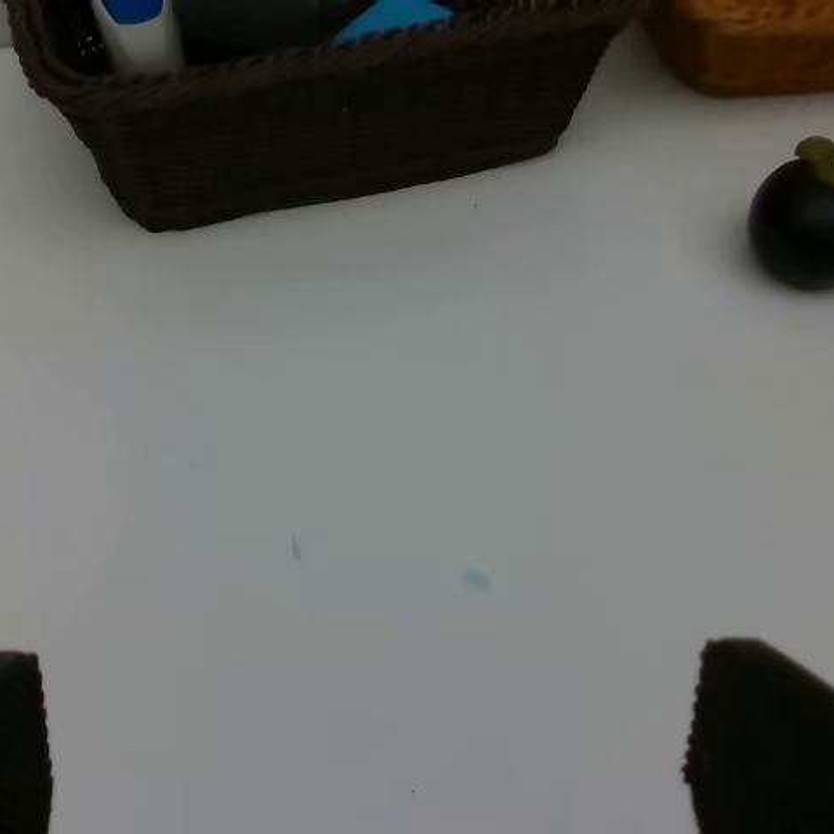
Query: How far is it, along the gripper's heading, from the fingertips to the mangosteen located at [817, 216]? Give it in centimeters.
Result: 36.3 centimeters in the pointing direction.
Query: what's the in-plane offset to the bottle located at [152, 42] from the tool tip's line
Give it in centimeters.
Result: That's 8.7 centimeters to the left and 4.6 centimeters up.
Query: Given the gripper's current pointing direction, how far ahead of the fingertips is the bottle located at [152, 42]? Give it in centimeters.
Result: Approximately 41.8 centimeters.
